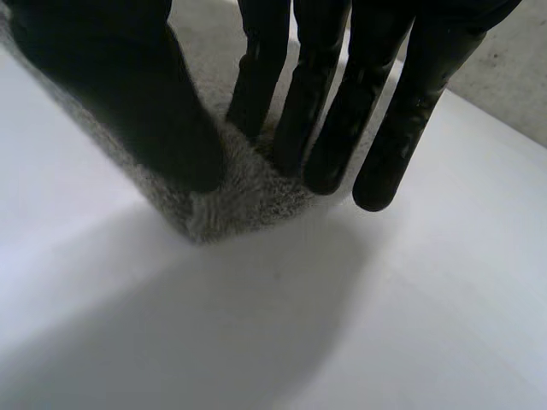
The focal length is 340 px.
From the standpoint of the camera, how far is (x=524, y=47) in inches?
20.36

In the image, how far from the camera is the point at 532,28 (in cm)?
50.6

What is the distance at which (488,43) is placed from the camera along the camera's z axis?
21.38 inches

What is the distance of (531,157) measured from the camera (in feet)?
1.591

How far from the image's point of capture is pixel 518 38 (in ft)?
1.702

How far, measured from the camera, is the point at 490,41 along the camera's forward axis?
0.541 m

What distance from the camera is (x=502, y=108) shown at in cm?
55.8
